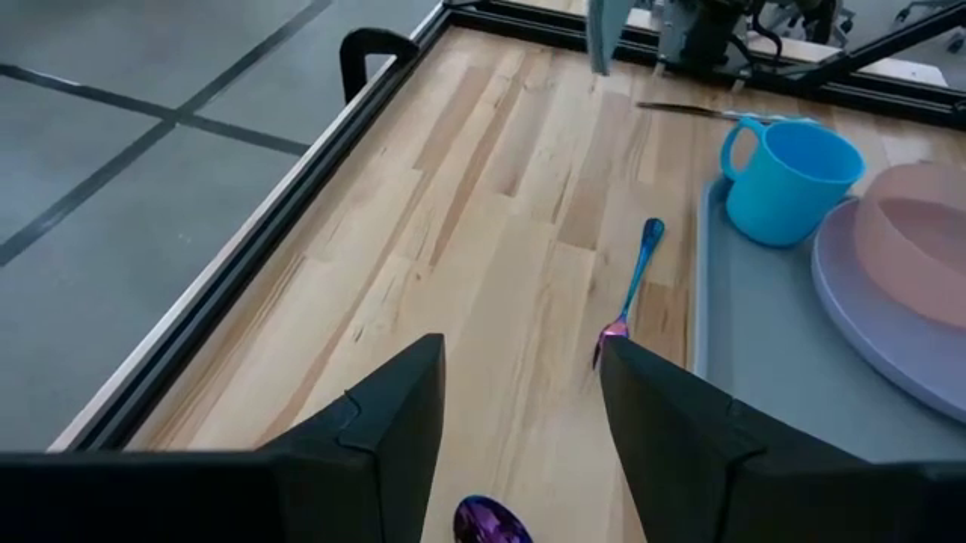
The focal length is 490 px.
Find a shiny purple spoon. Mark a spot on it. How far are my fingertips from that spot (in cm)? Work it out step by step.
Where the fingertips would meet: at (532, 361), depth ≈ 11.0 cm
Shiny purple spoon: at (485, 521), depth ≈ 28.2 cm
Forward = object depth - fingertip depth = 28.2 - 11.0 = 17.2 cm
Right of the fingertips ≈ -1.1 cm
Down from the fingertips ≈ 12.3 cm
Distance = √(forward² + right² + down²) = √(17.2² + (-1.1)² + 12.3²) = 21.2 cm
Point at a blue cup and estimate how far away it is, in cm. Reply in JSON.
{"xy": [779, 208], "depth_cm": 43.4}
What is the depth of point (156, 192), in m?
1.633
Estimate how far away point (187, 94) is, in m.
2.008
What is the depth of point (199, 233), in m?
1.524
